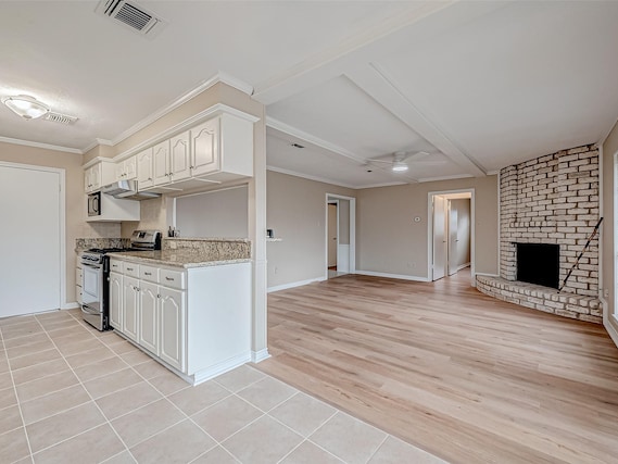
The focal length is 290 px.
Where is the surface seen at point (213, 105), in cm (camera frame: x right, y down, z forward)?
(-80, -105, 243)

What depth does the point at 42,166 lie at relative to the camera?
4.14 metres

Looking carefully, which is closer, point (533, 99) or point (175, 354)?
point (175, 354)

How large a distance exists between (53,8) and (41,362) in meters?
2.80

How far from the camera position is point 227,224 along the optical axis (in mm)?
3226

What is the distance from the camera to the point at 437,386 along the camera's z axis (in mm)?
2280

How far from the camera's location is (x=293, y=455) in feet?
5.10

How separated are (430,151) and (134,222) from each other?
474cm

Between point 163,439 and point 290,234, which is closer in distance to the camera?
point 163,439

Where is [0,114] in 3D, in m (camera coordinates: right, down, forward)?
(-3.33, -1.27, 3.10)

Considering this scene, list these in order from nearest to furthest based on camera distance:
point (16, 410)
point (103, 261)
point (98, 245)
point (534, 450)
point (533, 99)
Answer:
point (534, 450)
point (16, 410)
point (533, 99)
point (103, 261)
point (98, 245)

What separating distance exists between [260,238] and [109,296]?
2.03 m

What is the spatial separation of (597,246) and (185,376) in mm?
5330

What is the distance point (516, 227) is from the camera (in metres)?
5.33

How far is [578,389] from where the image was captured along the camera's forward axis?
2242mm

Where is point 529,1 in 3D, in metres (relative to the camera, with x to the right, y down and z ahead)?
(1.19, -1.24, 1.60)

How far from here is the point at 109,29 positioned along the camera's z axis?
1.84 m

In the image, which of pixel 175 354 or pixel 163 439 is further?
pixel 175 354

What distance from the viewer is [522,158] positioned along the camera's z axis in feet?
16.1

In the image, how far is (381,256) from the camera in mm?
7558

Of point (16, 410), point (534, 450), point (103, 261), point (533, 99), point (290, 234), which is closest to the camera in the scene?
point (534, 450)

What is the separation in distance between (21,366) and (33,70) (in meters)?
2.49

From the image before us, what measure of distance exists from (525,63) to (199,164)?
2661mm
